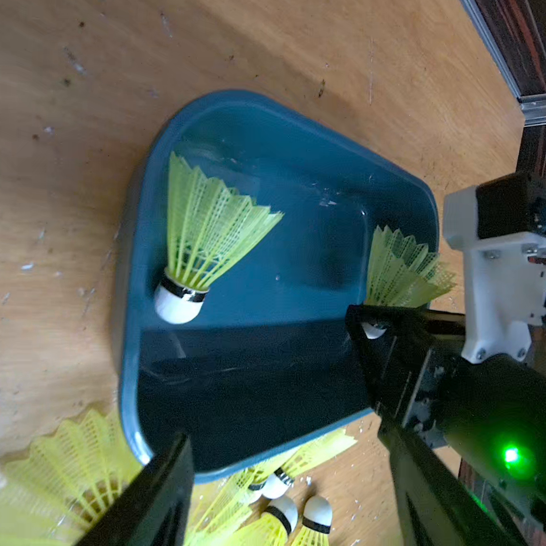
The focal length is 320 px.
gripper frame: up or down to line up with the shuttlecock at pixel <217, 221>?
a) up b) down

a)

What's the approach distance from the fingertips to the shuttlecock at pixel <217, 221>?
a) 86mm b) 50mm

a)

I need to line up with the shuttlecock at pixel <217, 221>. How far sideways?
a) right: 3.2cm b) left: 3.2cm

b)

